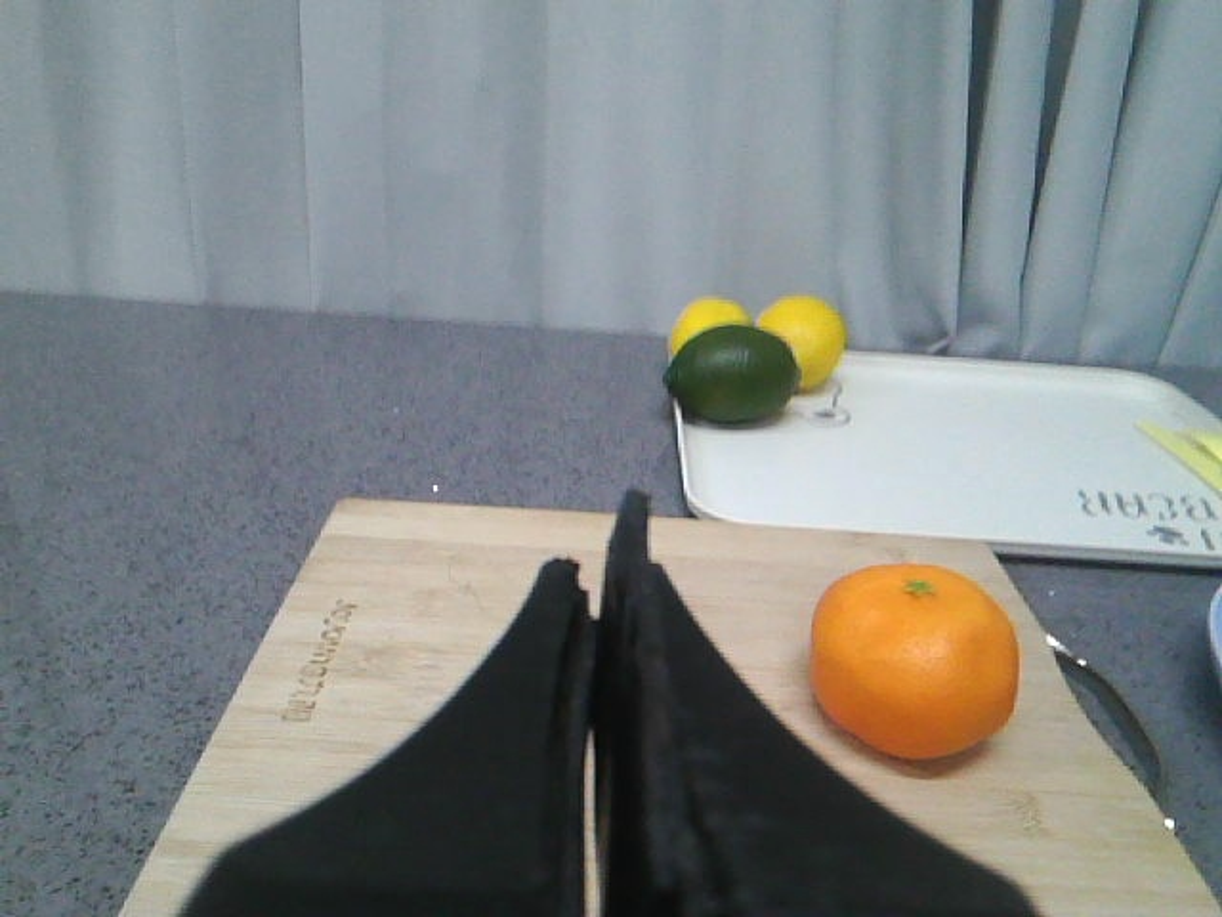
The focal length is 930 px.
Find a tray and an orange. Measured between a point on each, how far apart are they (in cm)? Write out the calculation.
Tray: pixel (1028, 459), depth ≈ 60.2 cm
Orange: pixel (913, 648), depth ≈ 32.3 cm
Difference in the image plane ≈ 17.1 cm
Depth difference = 60.2 - 32.3 = 27.9 cm
Total distance = √(difference in the image plane² + depth difference²) = √(17.1² + 27.9²) = 32.7 cm
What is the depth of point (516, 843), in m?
0.061
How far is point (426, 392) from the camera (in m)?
0.638
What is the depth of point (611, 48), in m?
0.686
